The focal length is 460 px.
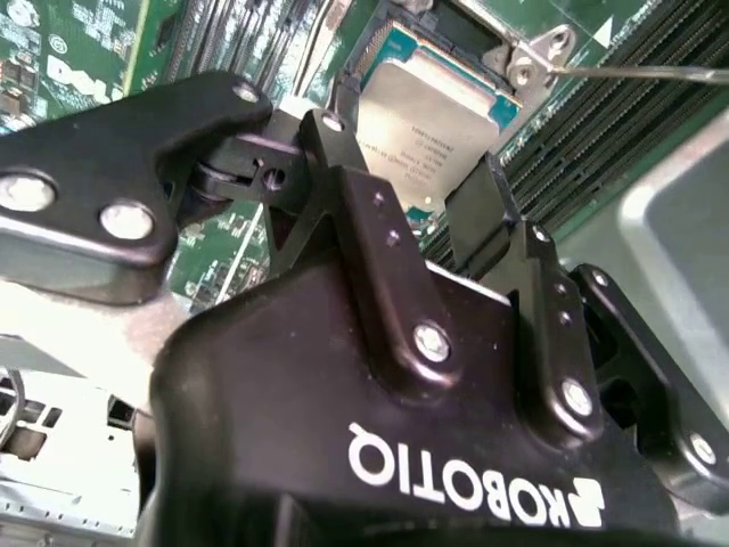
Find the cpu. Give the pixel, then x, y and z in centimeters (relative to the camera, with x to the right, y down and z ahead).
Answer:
[427,108], at (1.8, -4.5, 12.5)

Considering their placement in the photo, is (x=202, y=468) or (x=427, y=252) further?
(x=427, y=252)

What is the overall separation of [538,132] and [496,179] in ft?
0.149

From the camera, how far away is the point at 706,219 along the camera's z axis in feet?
0.485

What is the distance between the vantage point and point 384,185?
86 millimetres

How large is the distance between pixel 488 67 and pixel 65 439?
25.2 cm

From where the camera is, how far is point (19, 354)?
0.229ft

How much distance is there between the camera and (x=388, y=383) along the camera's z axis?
59 mm

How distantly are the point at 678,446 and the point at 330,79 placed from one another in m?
0.134

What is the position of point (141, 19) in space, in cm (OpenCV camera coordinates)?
(-5.6, -6.3, 11.3)

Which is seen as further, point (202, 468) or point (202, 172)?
point (202, 172)

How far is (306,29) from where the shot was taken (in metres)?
0.140

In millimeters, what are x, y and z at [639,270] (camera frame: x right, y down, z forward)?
(98, -1, 159)

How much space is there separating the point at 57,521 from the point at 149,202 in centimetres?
27.4

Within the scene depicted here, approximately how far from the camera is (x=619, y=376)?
9.6 cm

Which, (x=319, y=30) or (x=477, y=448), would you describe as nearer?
(x=477, y=448)

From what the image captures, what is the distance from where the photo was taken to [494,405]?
0.067 meters

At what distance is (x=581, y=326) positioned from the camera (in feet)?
0.279
